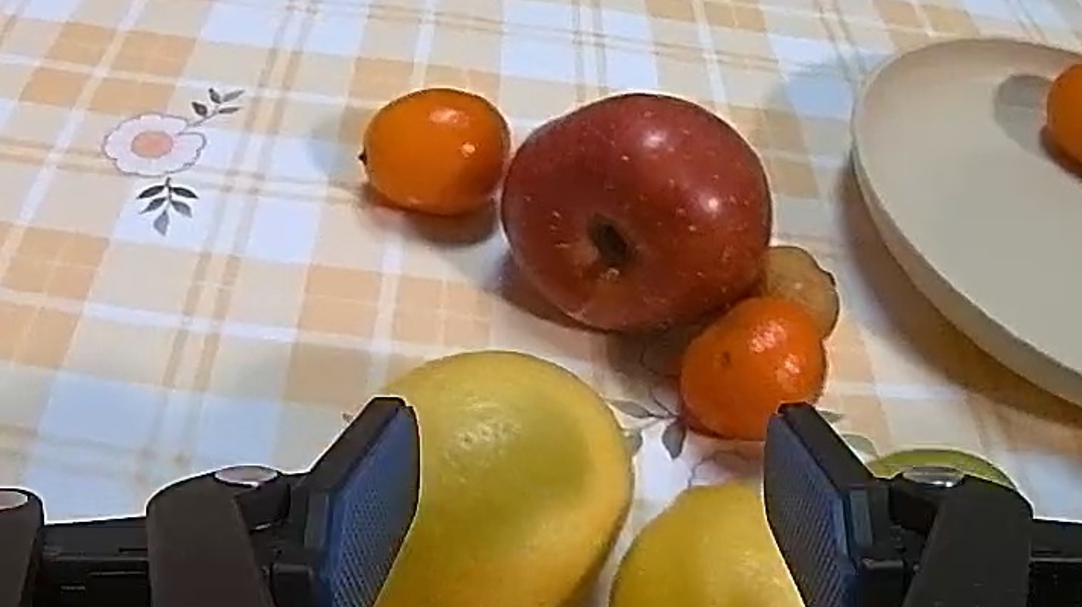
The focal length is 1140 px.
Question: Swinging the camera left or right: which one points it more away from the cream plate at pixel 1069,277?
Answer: left

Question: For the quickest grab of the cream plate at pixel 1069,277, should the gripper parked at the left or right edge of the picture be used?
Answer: right

